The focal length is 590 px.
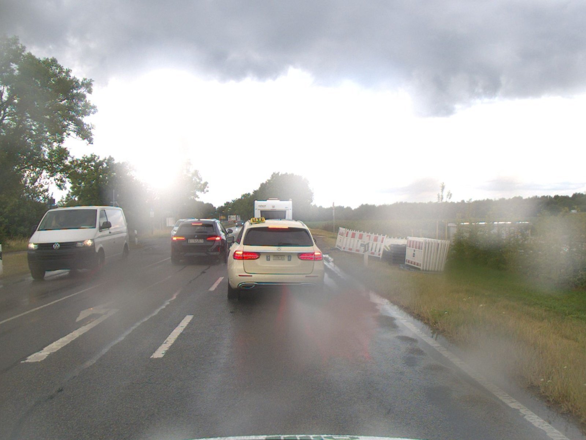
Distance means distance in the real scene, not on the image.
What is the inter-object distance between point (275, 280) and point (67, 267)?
8.34m

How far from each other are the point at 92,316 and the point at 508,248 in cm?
1336

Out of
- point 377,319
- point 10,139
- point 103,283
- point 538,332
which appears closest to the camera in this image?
point 538,332

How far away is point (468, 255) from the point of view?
73.1ft

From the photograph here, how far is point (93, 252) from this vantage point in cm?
1650

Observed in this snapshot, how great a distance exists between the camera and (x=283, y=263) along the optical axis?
1040 centimetres

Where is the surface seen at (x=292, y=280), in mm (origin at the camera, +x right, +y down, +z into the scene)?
(-20, 1000, 10332)

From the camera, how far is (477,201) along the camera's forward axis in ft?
71.3

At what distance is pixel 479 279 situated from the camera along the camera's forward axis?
58.4 feet

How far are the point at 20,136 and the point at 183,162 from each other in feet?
150

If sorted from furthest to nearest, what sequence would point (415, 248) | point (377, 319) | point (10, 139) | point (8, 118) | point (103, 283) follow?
1. point (8, 118)
2. point (10, 139)
3. point (415, 248)
4. point (103, 283)
5. point (377, 319)

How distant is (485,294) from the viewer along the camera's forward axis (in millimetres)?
13971

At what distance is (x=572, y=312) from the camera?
11.7 metres

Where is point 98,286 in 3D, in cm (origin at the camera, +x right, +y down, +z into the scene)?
(-450, 147, 1360)

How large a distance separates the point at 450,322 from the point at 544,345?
1825 mm

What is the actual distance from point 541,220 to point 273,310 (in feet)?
32.8

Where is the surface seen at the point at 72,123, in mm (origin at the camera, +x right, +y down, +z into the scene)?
(-13087, -5484, 34860)

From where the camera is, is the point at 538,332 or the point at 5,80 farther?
the point at 5,80

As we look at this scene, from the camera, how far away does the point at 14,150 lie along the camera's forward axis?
110 feet

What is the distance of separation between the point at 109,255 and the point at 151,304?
23.6ft

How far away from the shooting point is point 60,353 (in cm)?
669

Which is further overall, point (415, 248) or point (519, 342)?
point (415, 248)

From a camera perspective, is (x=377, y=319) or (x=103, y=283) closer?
(x=377, y=319)
